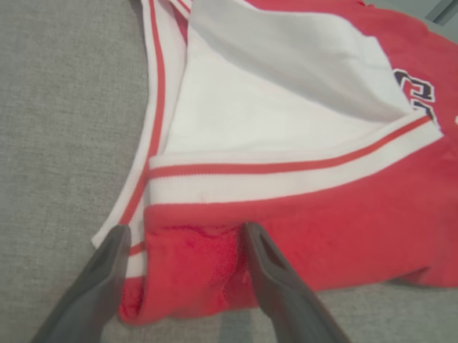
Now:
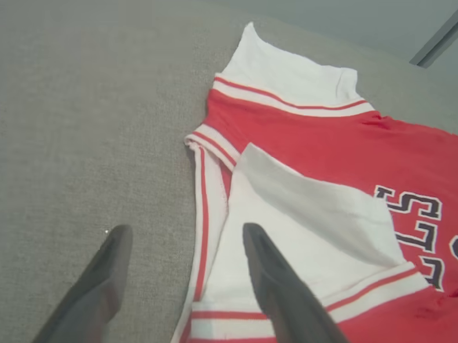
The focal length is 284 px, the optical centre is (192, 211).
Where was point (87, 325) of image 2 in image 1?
on the gripper
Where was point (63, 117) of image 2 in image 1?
out of view
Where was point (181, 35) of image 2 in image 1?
out of view
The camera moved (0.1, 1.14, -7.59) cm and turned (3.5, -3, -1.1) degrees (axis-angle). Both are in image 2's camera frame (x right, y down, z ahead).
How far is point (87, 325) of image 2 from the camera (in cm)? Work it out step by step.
Match in image 1: it moves with the camera, so can't triangulate
Depth by eye ≈ 7.1 cm
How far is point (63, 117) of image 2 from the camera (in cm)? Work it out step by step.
Match in image 1: out of view, so can't triangulate
Depth by eye ≈ 20.2 cm
